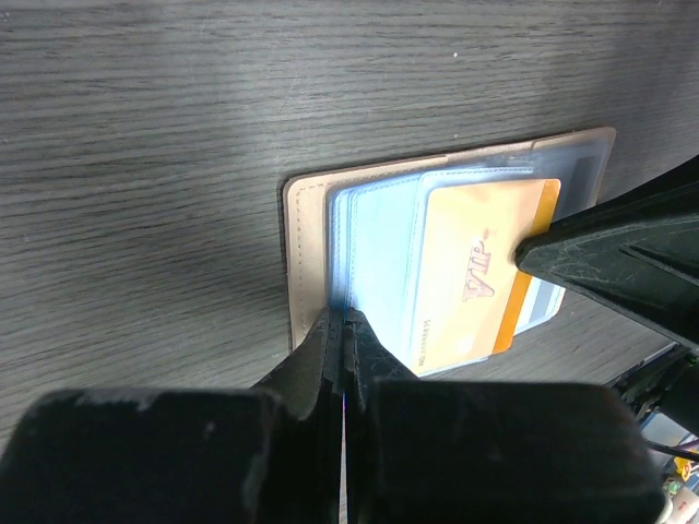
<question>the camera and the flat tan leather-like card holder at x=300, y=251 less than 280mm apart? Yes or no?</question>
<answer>yes</answer>
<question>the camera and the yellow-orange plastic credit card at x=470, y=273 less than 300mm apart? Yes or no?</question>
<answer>yes</answer>
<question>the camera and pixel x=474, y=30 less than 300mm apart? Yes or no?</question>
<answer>yes</answer>
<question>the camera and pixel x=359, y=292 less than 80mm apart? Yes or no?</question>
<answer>no</answer>
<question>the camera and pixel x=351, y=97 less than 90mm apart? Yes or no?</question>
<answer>no</answer>
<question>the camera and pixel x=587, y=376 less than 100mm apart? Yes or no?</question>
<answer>no</answer>
